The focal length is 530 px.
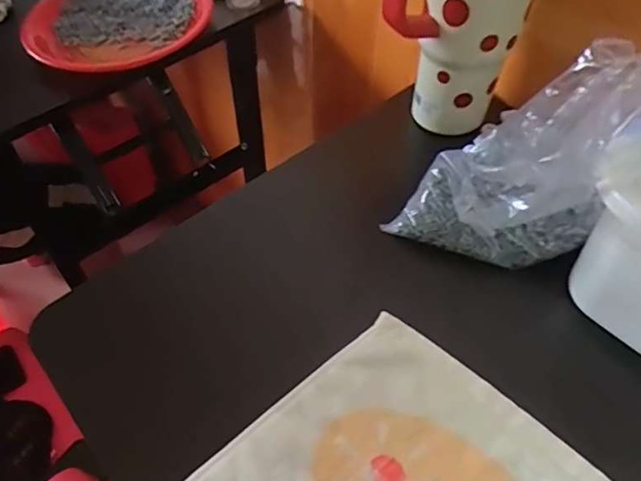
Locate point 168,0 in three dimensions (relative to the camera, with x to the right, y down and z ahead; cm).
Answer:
(-20.6, -32.3, 71.4)

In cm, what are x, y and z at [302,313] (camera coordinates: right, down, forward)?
(-1.9, 7.6, 53.4)

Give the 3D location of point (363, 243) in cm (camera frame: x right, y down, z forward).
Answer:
(4.1, 0.4, 53.2)

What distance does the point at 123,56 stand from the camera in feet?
2.14

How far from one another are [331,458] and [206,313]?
0.21 metres

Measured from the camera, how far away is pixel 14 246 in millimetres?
829

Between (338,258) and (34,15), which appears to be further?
(34,15)

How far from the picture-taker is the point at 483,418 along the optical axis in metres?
0.35

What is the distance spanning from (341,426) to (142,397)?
0.807 ft

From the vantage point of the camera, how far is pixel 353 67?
72.7 cm

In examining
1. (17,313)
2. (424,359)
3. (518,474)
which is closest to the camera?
(518,474)

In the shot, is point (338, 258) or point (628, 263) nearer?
point (628, 263)

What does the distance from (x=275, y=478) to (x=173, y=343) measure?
0.21m

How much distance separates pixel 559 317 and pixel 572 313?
1.0 centimetres

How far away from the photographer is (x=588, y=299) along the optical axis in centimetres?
39.2

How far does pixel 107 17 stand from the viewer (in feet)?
2.25

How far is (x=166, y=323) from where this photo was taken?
0.48 meters

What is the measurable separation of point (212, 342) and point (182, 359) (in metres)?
0.03

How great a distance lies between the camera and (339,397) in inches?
13.86

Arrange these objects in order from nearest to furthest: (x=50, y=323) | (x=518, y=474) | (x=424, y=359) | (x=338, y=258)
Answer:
(x=518, y=474) → (x=424, y=359) → (x=50, y=323) → (x=338, y=258)

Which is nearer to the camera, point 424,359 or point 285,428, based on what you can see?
point 285,428

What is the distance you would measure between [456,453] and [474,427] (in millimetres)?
23

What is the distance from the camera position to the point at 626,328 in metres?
0.38
